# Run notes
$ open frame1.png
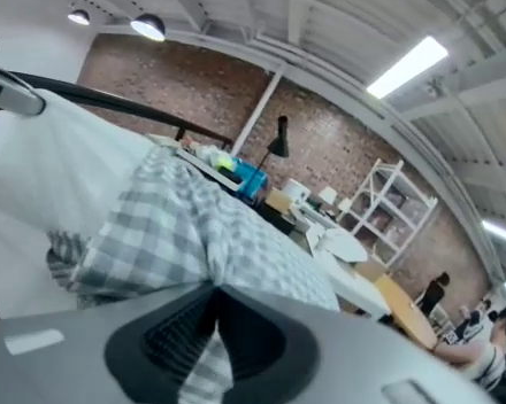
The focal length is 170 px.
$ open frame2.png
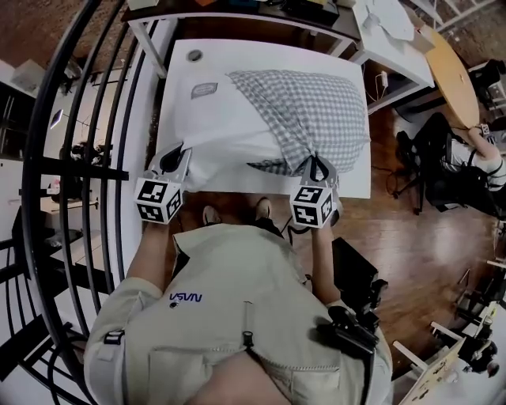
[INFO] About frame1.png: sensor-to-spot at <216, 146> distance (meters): 3.0
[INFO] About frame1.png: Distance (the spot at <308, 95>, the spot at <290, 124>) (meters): 0.6
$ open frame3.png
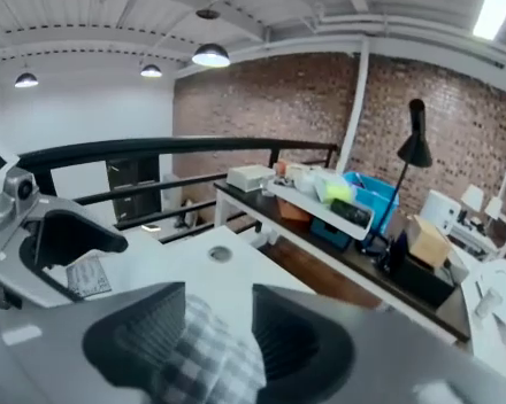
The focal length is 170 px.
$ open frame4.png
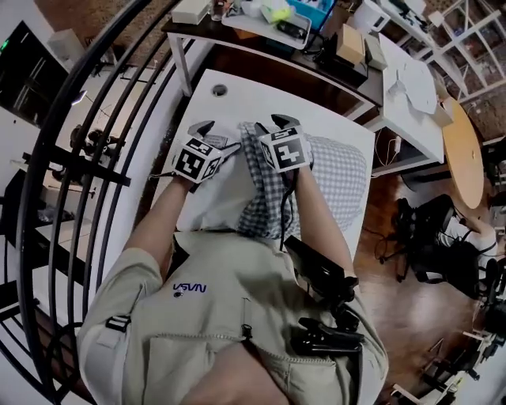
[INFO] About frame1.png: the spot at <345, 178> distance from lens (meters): 2.8
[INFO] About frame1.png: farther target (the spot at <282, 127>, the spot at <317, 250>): spot at <317, 250>
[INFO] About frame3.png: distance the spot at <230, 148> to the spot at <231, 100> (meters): 3.3
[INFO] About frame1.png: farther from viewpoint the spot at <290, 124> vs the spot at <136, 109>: spot at <290, 124>
